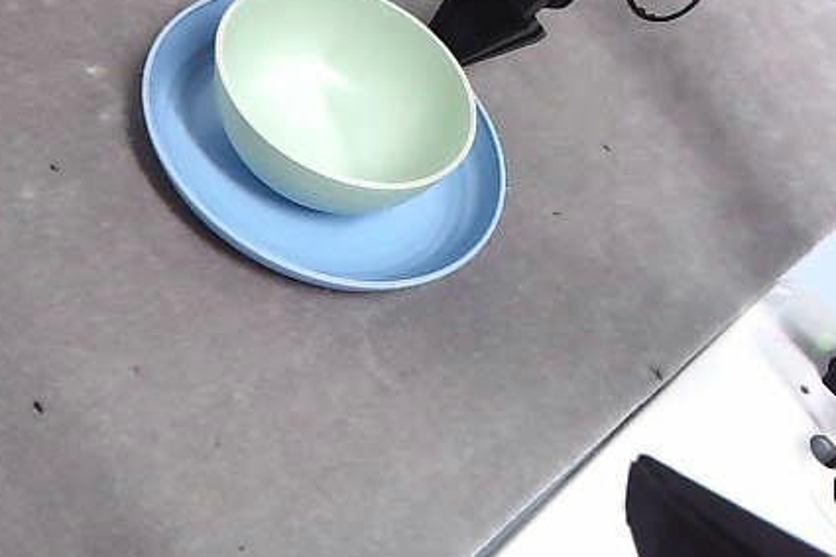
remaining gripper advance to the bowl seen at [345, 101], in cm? roughly 40.1 cm
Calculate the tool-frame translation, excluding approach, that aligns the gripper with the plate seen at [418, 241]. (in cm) right: 6.1 cm, then down: 7.7 cm
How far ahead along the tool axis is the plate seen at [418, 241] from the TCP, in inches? roughly 13.2 in
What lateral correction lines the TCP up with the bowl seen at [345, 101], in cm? right: 2.4 cm
